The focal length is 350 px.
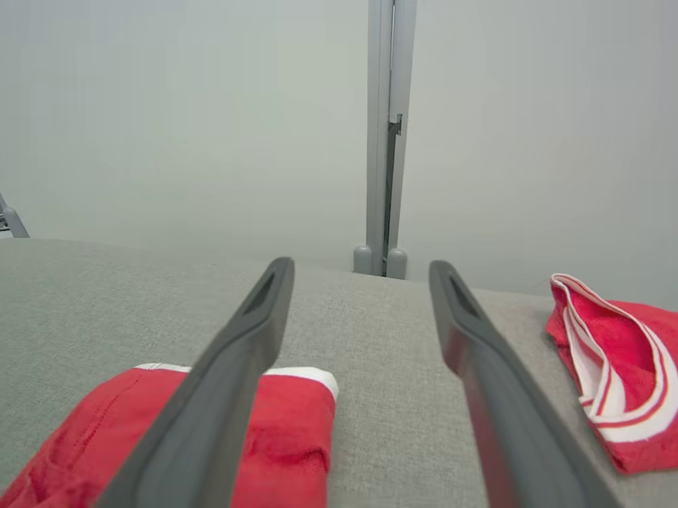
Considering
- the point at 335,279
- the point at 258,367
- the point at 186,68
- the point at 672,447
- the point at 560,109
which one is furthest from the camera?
the point at 186,68

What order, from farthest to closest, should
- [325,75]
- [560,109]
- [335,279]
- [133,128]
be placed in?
[133,128] → [325,75] → [560,109] → [335,279]

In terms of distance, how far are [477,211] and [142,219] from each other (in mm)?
744

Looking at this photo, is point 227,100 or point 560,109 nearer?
point 560,109

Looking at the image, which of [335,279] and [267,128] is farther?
[267,128]

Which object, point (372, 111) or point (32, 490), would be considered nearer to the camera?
point (32, 490)

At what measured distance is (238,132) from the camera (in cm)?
64.9

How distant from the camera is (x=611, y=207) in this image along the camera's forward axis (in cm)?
53.1

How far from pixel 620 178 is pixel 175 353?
0.651 m

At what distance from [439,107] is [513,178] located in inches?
6.68

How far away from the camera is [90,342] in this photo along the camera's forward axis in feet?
1.059

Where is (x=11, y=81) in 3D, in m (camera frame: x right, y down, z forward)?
(-0.684, -0.361, 0.732)

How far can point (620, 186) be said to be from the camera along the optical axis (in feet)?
1.680

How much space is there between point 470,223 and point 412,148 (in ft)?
0.568

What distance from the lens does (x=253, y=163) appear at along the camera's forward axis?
674 mm

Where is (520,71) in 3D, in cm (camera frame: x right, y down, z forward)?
(26.2, -26.6, 47.5)

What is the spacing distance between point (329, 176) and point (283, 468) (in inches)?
20.77

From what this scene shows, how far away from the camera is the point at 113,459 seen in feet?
0.629

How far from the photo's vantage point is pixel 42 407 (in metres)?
0.265

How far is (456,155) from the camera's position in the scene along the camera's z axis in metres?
0.563

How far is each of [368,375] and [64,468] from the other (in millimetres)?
194

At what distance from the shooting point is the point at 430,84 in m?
0.518

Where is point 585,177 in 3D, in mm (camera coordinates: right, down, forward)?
(395, -124, 521)
